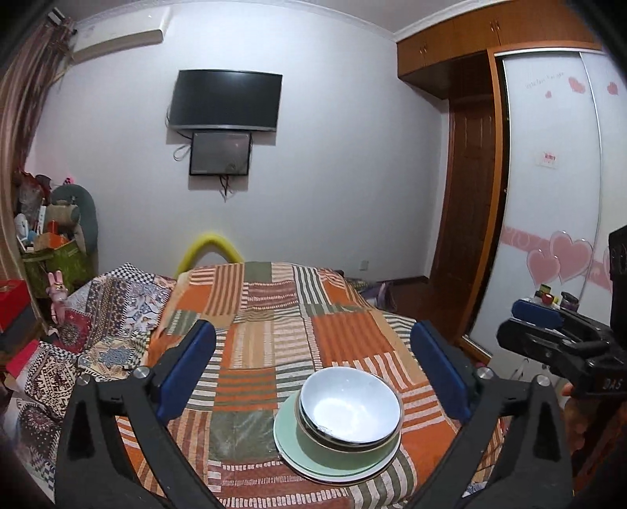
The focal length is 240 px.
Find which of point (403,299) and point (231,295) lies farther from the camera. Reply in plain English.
Probably point (403,299).

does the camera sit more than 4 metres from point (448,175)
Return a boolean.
False

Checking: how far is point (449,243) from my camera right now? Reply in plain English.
I'd say 2.12 metres.

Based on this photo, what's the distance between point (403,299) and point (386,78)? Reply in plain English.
About 2.05 metres apart.

